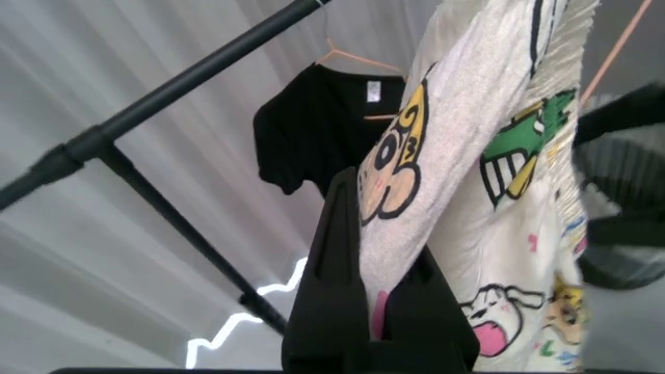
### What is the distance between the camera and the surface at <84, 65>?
Roughly 65.1 cm from the viewpoint.

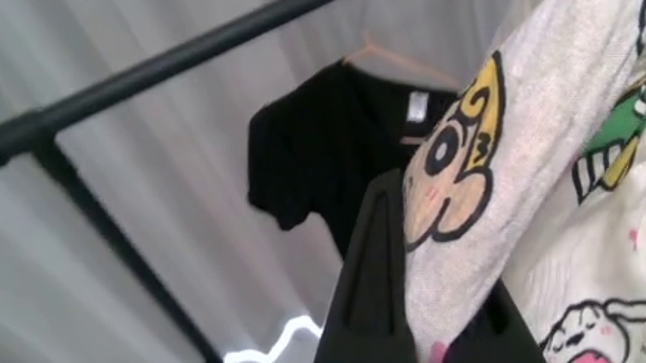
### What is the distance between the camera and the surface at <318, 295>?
Roughly 151.4 cm from the viewpoint.

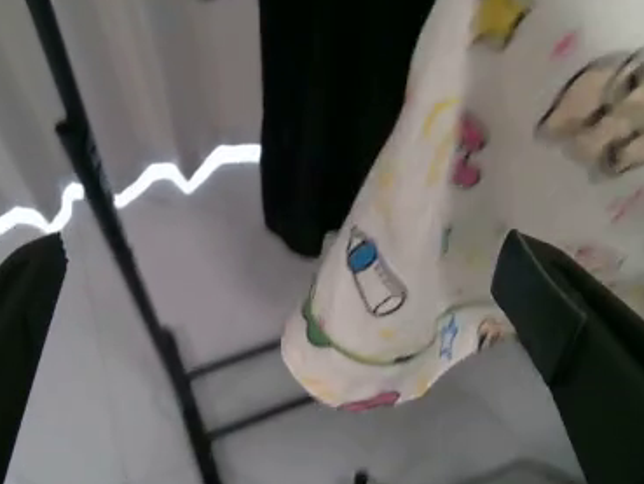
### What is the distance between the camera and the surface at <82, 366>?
Roughly 117.7 cm from the viewpoint.

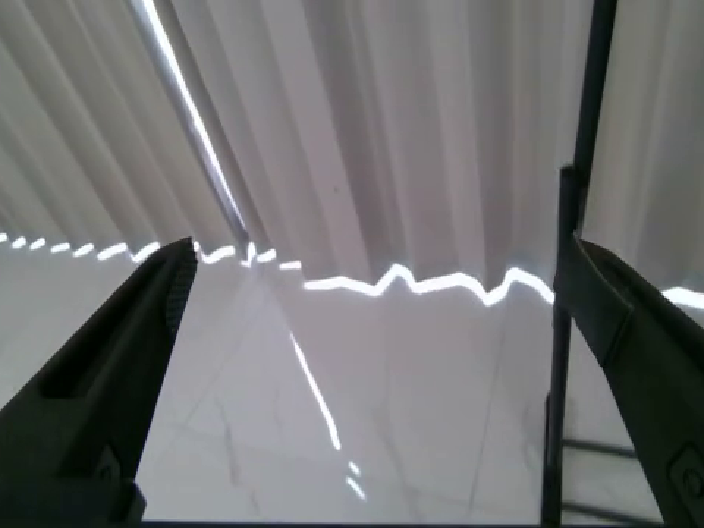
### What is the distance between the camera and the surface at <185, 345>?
Roughly 150.0 cm from the viewpoint.

